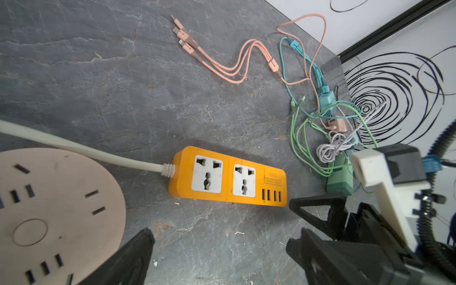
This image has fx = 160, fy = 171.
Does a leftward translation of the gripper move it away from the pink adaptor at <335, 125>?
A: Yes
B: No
A: Yes
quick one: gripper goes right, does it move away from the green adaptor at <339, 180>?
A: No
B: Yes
A: No
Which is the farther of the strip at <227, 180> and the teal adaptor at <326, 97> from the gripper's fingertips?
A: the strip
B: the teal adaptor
B: the teal adaptor
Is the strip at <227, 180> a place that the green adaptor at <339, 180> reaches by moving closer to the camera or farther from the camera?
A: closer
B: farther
A: closer
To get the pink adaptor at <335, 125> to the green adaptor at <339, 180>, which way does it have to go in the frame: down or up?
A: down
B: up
A: down
